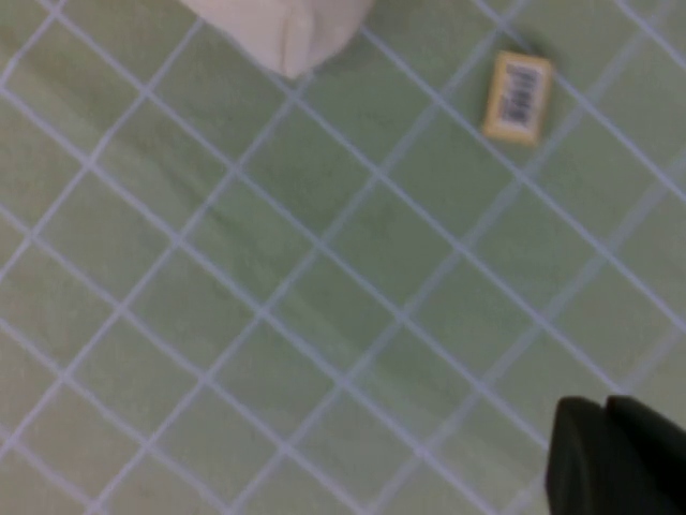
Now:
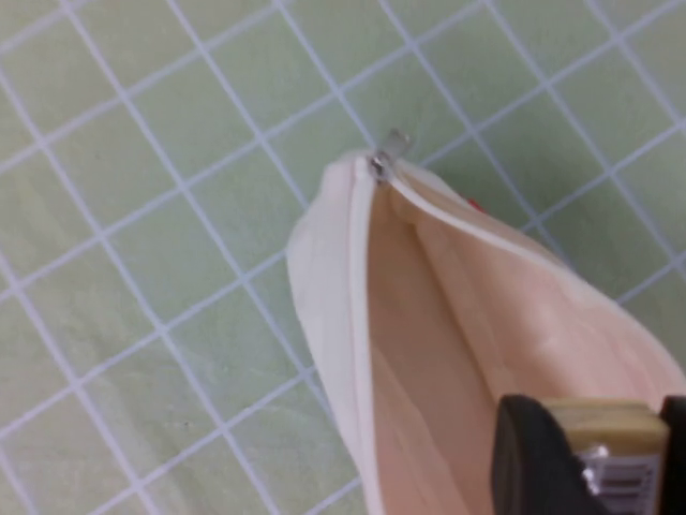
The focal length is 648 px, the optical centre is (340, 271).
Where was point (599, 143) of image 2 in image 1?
out of view
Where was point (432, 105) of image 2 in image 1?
out of view
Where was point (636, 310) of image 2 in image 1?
out of view
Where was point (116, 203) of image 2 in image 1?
out of view
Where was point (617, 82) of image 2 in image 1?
out of view
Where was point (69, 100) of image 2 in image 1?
out of view
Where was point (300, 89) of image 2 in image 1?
out of view
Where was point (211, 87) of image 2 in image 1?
out of view
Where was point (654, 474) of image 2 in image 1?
on the gripper
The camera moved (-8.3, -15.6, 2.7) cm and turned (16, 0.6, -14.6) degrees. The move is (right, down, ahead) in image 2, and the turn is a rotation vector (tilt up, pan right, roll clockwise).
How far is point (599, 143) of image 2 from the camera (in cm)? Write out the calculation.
In image 1: out of view, so can't triangulate
Depth ≈ 29.9 cm
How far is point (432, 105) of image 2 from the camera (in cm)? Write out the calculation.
In image 1: out of view, so can't triangulate
Depth ≈ 29.9 cm
